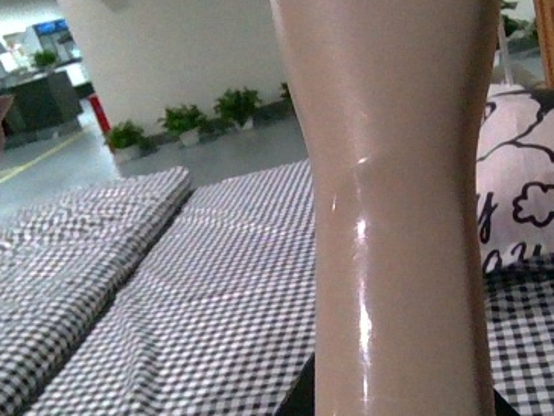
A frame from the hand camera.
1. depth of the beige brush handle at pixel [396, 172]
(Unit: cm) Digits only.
8.1
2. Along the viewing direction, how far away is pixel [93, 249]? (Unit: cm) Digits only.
134.4
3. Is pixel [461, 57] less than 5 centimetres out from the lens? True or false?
False.
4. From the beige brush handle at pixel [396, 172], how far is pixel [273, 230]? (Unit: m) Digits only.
1.210
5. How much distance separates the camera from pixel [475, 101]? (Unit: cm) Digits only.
8.7
